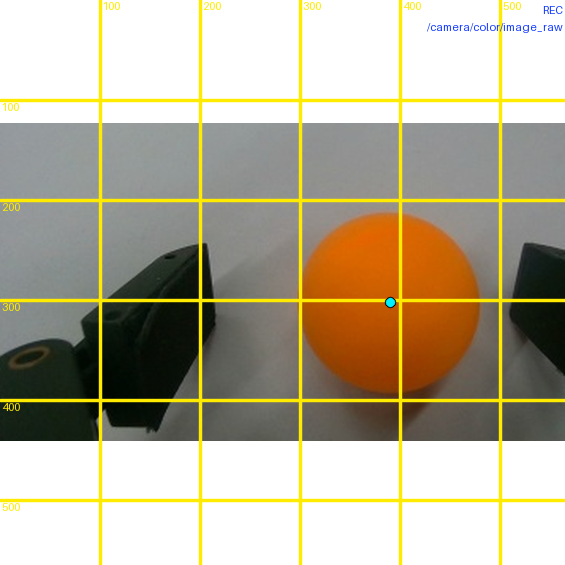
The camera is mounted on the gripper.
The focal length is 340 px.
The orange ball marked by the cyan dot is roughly 3.8 cm across.
